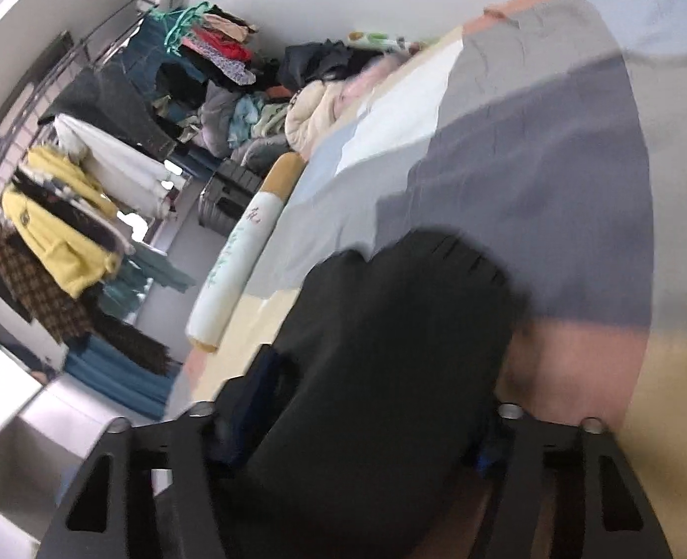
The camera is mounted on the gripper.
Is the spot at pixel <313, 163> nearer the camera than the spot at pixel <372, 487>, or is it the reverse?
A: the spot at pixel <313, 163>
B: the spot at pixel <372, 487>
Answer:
B: the spot at pixel <372, 487>
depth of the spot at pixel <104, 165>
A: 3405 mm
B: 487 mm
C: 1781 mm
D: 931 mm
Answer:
D: 931 mm
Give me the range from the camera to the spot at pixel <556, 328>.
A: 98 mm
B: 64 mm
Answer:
A: 98 mm
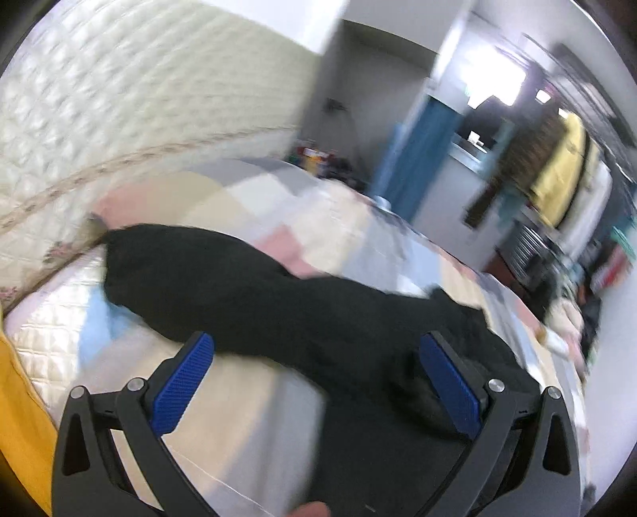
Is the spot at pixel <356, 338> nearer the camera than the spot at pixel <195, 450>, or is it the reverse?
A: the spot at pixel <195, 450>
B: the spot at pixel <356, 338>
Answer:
A: the spot at pixel <195, 450>
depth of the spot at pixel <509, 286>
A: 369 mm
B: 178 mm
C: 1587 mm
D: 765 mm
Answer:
C: 1587 mm
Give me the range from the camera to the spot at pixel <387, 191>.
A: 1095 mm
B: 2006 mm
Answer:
B: 2006 mm
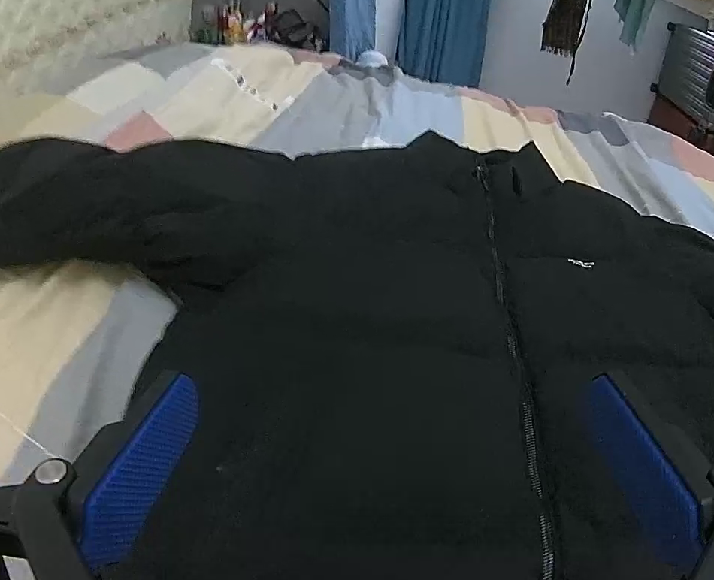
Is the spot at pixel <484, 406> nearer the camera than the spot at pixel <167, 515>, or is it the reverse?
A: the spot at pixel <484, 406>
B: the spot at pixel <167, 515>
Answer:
B: the spot at pixel <167, 515>
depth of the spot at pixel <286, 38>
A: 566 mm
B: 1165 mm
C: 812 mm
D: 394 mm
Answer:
B: 1165 mm
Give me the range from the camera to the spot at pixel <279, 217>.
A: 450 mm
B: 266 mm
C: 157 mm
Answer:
A: 450 mm
